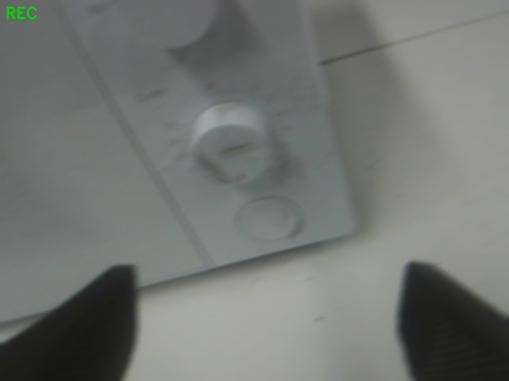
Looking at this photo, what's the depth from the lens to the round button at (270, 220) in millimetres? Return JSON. {"value_mm": 266}
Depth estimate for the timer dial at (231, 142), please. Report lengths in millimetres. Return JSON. {"value_mm": 209}
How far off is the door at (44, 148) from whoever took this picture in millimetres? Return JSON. {"value_mm": 231}
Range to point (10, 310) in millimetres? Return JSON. {"value_mm": 315}
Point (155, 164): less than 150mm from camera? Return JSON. {"value": false}
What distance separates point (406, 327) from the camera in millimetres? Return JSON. {"value_mm": 117}
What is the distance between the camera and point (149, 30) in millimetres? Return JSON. {"value_mm": 174}
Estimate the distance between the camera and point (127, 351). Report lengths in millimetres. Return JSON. {"value_mm": 115}
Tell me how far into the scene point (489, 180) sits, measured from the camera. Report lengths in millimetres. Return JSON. {"value_mm": 298}
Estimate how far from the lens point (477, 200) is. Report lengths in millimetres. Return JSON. {"value_mm": 289}
